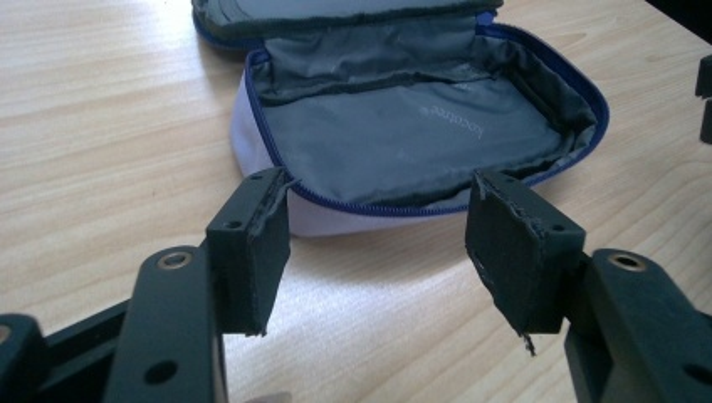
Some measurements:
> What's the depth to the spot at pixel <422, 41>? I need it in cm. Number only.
25.5
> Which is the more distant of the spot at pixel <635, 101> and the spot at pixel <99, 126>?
spot at pixel <635, 101>
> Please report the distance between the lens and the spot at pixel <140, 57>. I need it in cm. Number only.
23.1
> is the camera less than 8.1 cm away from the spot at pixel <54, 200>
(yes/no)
No.
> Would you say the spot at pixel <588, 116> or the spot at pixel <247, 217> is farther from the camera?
spot at pixel <588, 116>
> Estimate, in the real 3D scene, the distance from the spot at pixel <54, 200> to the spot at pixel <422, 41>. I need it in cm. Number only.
23.6
